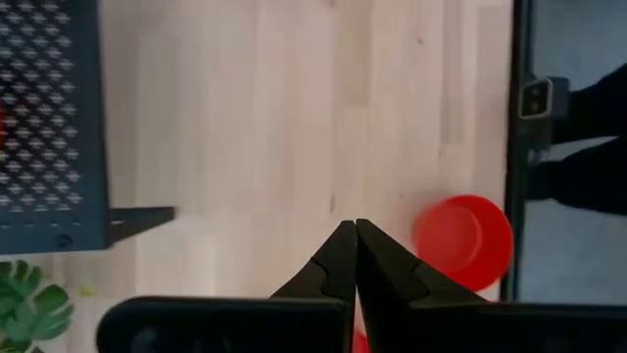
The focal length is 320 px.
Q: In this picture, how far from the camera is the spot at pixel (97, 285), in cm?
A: 37.7
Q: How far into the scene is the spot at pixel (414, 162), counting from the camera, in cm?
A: 42.0
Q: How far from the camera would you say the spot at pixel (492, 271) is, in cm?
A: 38.9
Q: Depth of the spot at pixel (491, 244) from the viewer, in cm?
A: 39.8
